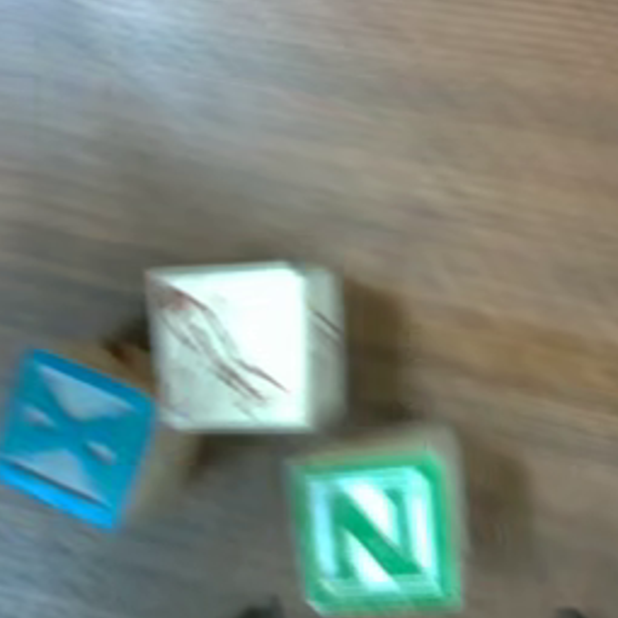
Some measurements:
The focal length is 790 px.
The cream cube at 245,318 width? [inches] 1.5
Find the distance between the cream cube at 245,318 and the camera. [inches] 5.8
